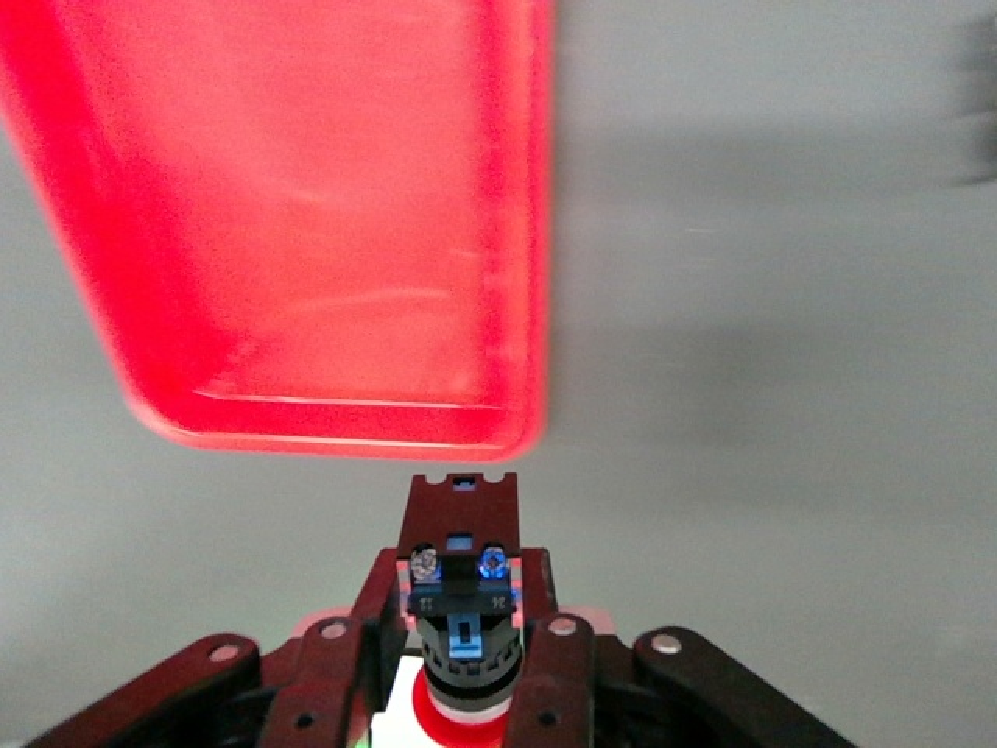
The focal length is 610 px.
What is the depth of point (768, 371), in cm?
36.7
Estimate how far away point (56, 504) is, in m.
0.49
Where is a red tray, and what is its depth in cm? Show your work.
Pixel: (292, 194)
Edge pixels: (56, 230), (546, 230)
Span in the image = 546 - 56 = 490 px
True span ≈ 26.6 cm
Distance = focal length × true span / span in the image = 610 × 26.6 / 490 = 33.1 cm
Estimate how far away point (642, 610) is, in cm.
50.1
